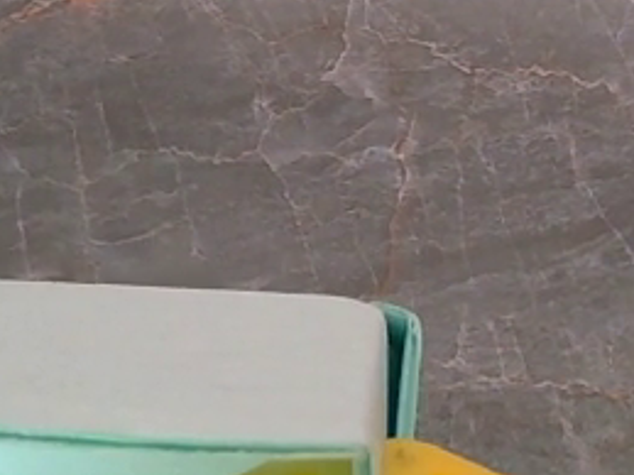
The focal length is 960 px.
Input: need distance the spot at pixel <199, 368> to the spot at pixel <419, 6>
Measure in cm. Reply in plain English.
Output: The 3D distance between the spot at pixel <199, 368> and the spot at pixel <419, 6> comes to 15.7 centimetres.
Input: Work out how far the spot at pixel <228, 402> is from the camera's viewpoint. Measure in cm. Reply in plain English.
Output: The spot at pixel <228, 402> is at a depth of 8.0 centimetres.
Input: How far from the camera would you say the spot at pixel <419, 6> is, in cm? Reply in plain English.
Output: Relative to the camera, the spot at pixel <419, 6> sits at a depth of 22.3 centimetres.
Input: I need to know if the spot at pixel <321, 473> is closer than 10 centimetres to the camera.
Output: Yes
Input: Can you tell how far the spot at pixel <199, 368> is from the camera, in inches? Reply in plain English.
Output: The camera is separated from the spot at pixel <199, 368> by 3.3 inches.
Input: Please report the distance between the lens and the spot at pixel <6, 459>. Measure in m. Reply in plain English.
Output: From the viewpoint of this photo, the spot at pixel <6, 459> is 0.087 metres away.
